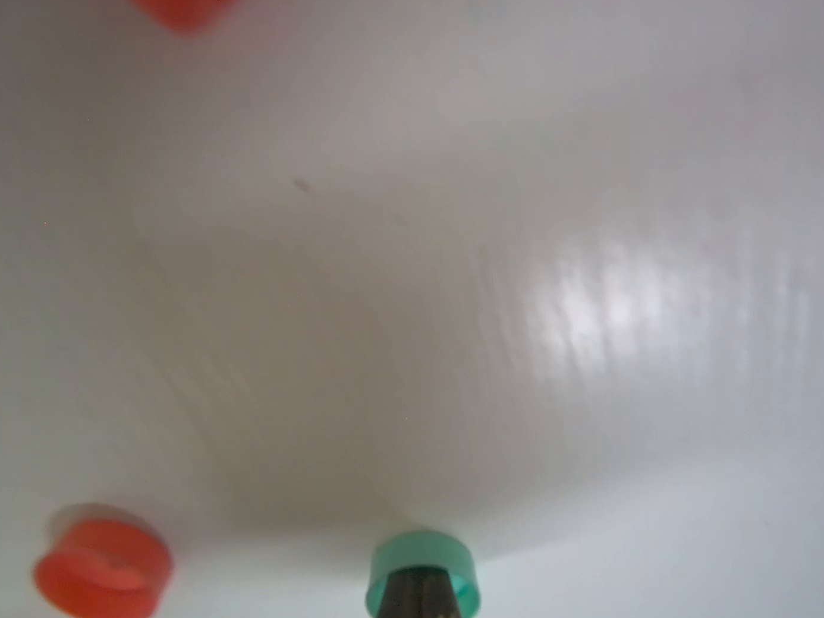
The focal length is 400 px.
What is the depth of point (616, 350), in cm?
7.0
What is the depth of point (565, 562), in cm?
9.6
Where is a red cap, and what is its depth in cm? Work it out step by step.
Position in the image: (101, 575)
Edges: (52, 549), (160, 595)
Apparent span = sqrt((160 - 52)**2 + (595 - 549)**2) = 117 px
Real span ~ 2.5 cm
Distance = focal length * real span / apparent span = 400 * 2.5 / 117 = 8.5 cm
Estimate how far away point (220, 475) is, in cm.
8.3
